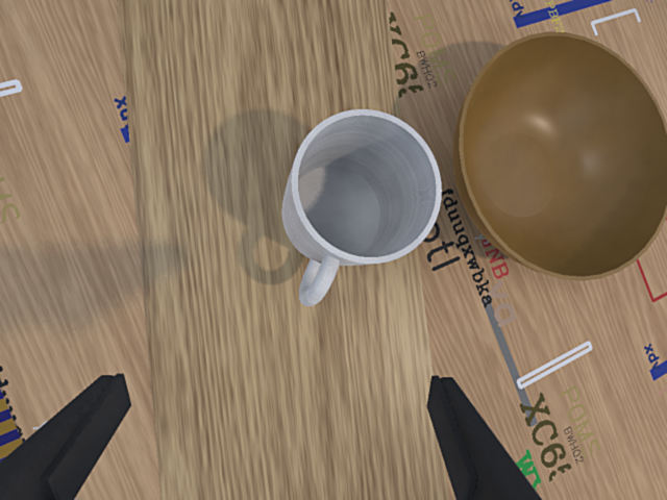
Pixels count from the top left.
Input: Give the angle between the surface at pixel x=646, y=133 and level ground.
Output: approximately 72°
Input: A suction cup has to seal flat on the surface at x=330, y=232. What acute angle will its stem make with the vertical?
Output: approximately 0°
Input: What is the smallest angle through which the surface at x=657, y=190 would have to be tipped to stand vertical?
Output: approximately 15°
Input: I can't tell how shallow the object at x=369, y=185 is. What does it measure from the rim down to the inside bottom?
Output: approximately 0.090 m
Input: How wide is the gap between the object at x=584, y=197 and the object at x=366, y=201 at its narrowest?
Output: approximately 0.036 m
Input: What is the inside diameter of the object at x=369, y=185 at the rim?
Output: approximately 0.078 m
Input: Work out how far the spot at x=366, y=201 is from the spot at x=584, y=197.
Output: approximately 0.197 m
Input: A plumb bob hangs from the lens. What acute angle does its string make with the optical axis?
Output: approximately 13°
